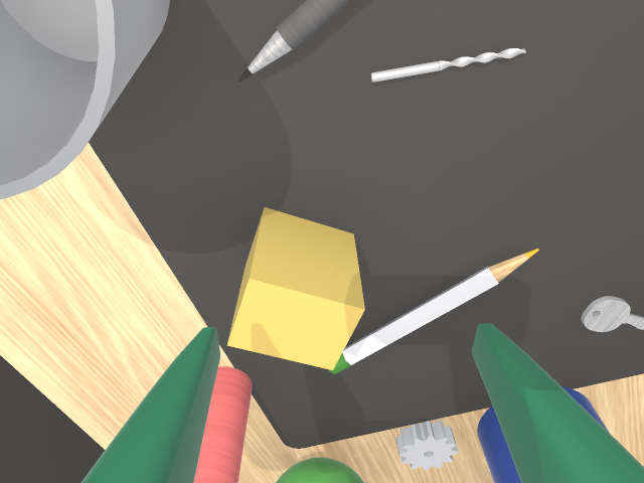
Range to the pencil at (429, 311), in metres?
0.219 m

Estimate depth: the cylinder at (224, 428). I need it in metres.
0.219 m

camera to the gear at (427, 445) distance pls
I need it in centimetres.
27.8 cm

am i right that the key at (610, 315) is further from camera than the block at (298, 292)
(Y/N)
Y

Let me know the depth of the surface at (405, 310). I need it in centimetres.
23.0 cm

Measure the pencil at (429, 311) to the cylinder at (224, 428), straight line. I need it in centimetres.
11.8 cm

